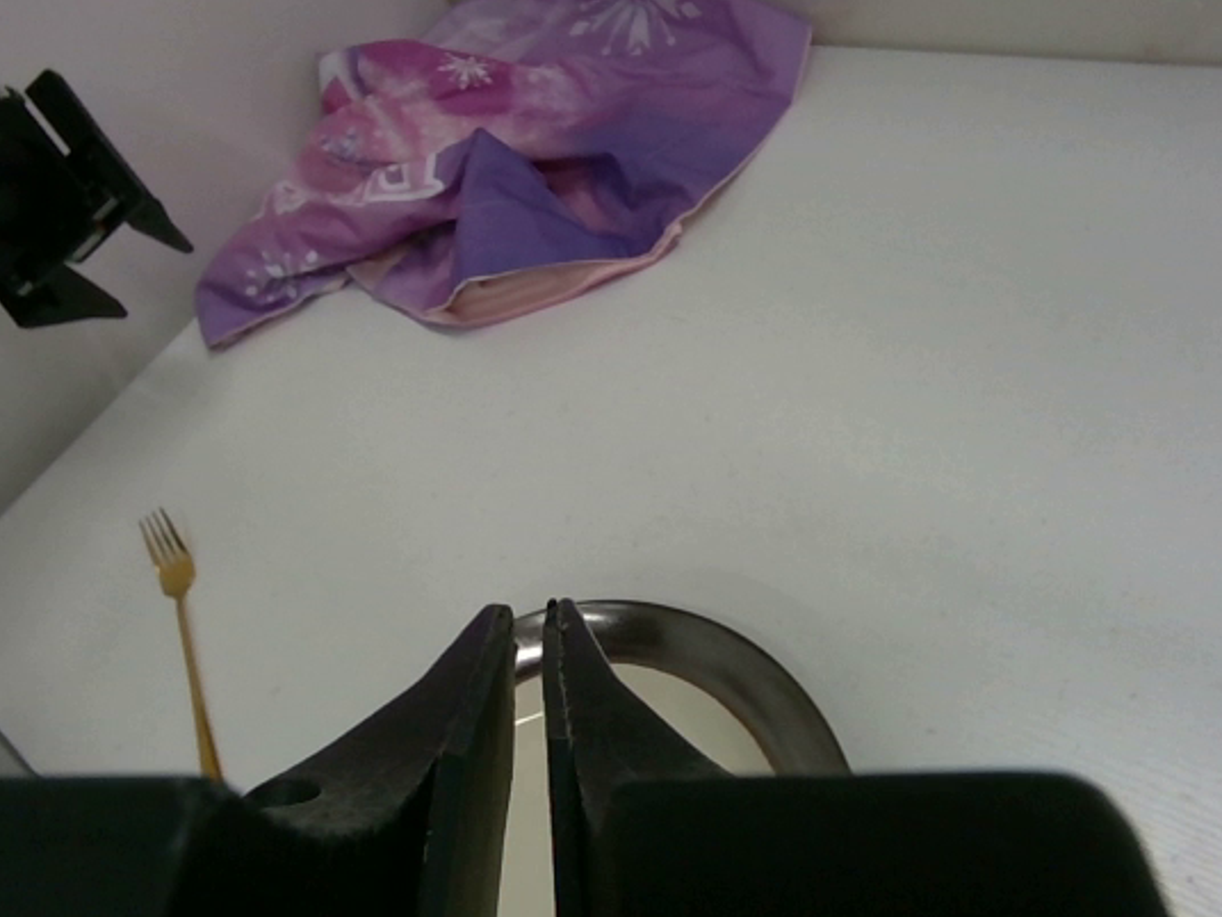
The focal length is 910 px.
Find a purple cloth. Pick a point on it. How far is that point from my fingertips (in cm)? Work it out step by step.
Where the fingertips would meet: at (529, 623), depth: about 14.9 cm
Purple cloth: at (523, 156), depth: about 60.6 cm
Forward = object depth - fingertip depth = 60.6 - 14.9 = 45.7 cm
Right of the fingertips: about -2.0 cm
Down from the fingertips: about -25.5 cm
Total distance = sqrt(forward^2 + right^2 + down^2) = sqrt(45.7^2 + (-2.0)^2 + (-25.5)^2) = 52.4 cm
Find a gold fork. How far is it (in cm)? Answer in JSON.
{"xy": [169, 550], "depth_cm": 57.7}
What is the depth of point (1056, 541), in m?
0.38
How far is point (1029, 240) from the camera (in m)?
0.47
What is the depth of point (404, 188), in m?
0.60
